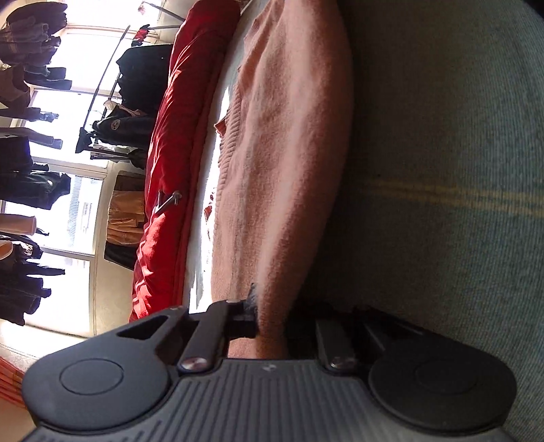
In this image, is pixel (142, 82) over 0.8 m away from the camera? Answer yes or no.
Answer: yes
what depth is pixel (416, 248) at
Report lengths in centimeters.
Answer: roughly 9 cm
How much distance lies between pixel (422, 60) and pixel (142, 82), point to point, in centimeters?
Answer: roughly 209 cm
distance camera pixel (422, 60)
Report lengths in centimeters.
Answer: roughly 9 cm
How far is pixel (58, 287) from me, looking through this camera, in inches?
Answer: roughly 68 in
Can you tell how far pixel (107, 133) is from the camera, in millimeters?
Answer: roughly 1195 mm
